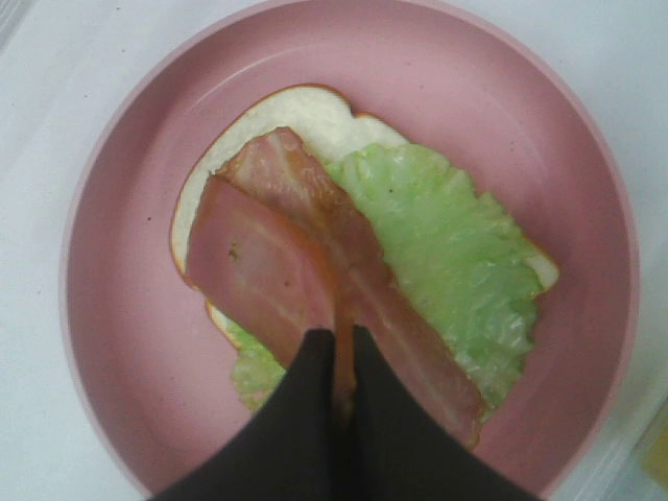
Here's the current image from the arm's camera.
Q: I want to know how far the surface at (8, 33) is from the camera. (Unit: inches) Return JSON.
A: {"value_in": 8.5}
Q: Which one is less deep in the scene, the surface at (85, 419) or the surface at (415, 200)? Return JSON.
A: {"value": "surface at (415, 200)"}
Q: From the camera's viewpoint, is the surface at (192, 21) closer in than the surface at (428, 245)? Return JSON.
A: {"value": false}
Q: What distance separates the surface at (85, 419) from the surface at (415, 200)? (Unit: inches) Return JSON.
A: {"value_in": 6.3}
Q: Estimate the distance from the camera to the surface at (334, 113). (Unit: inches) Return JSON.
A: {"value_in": 7.7}
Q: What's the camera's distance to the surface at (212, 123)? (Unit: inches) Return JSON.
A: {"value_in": 8.0}
